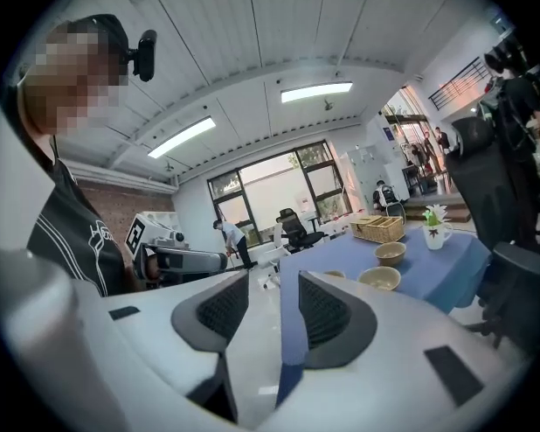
**Question:** What distance is there between the spot at pixel (x=378, y=173) and the spot at pixel (x=235, y=105)? Report lengths in centimetres. Tell me briefly.
**Answer:** About 340cm.

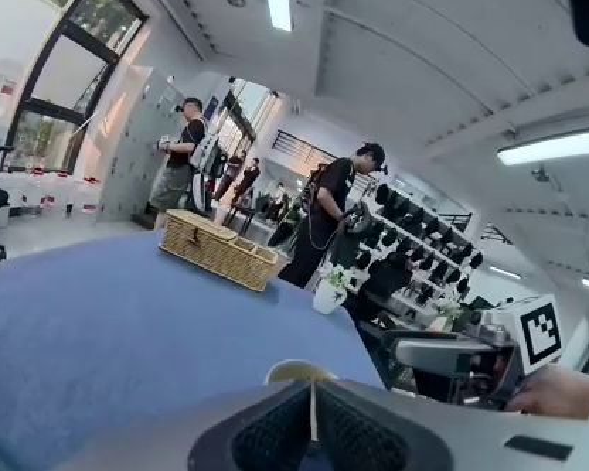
**Question:** What distance is there between the spot at pixel (x=436, y=251) and the spot at pixel (x=271, y=461)? Report lengths in centimetres. Tell me briefly.
**Answer:** About 316cm.

